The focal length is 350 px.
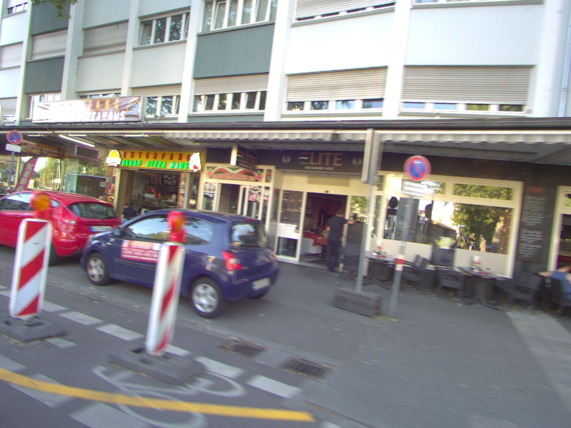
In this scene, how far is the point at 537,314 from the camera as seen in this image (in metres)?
8.10

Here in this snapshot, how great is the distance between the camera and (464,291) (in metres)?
8.91

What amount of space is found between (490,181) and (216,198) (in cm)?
815

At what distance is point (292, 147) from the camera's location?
10.6 meters

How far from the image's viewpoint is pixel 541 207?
29.1ft

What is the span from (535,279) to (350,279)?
13.4 ft

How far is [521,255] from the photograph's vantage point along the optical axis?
8.91m

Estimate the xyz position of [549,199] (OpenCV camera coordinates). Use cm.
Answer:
(644, -33, 887)

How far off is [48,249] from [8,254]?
5.20 meters

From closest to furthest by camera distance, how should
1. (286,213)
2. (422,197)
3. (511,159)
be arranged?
(422,197) < (511,159) < (286,213)

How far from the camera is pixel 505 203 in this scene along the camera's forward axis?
9.07 m

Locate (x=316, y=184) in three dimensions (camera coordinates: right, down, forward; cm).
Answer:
(99, -90, 1138)

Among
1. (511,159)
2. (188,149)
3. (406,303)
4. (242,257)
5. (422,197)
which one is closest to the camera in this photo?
(242,257)

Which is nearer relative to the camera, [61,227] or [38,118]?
[61,227]

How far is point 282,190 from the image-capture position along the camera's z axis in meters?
11.9

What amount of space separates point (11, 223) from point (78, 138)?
7.61 metres

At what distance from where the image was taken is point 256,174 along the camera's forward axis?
1154 cm

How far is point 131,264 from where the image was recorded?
5578 mm

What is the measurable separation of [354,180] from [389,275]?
2.96m

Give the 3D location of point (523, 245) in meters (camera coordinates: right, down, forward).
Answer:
(5.88, 0.75, 8.93)

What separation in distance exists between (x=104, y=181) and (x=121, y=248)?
13.3 metres

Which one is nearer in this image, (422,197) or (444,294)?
(422,197)

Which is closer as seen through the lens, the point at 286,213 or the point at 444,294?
the point at 444,294
